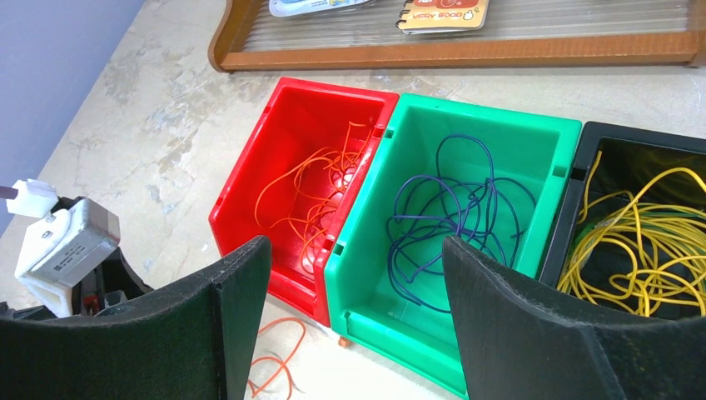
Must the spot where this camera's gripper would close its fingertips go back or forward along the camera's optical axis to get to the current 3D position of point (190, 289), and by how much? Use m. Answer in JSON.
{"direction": "back", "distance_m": 0.060}

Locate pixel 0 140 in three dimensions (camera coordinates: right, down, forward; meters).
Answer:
(-0.571, -0.104, 0.569)

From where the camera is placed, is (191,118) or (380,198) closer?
(380,198)

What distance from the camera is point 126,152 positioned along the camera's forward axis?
51.0cm

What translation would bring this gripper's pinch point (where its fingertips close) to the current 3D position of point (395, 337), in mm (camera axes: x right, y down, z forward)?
(25, 73, 93)

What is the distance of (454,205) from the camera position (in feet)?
0.989

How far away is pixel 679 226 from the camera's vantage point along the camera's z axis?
0.747 feet

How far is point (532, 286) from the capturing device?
9.1 centimetres

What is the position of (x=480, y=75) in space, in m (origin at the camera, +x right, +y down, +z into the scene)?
(0.113, -0.122, 0.338)

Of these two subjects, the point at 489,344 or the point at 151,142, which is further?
the point at 151,142

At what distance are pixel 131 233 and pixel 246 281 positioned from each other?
41.6 centimetres

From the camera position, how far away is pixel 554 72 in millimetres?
311

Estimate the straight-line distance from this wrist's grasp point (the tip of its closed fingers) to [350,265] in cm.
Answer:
10.4

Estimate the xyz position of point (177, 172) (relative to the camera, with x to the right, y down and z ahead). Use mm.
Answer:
(-230, -43, 454)

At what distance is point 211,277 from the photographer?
0.098m

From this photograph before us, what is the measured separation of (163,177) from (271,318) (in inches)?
9.97

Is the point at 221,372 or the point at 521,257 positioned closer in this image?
the point at 221,372

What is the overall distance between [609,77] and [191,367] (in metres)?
0.350

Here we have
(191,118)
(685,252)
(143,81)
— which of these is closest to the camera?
(685,252)

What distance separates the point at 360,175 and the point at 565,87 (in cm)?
19.6

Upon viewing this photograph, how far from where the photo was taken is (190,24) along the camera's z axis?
561mm

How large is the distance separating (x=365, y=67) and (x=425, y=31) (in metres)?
0.072

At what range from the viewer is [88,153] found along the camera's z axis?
0.547 metres

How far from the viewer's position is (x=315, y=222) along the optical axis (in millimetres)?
349

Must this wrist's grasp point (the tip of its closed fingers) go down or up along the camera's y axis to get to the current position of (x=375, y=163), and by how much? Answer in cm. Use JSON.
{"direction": "up", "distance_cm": 4.5}

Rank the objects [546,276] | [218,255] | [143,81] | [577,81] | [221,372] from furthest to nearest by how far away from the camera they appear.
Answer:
1. [143,81]
2. [218,255]
3. [577,81]
4. [546,276]
5. [221,372]

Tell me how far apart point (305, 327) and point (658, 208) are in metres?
0.278
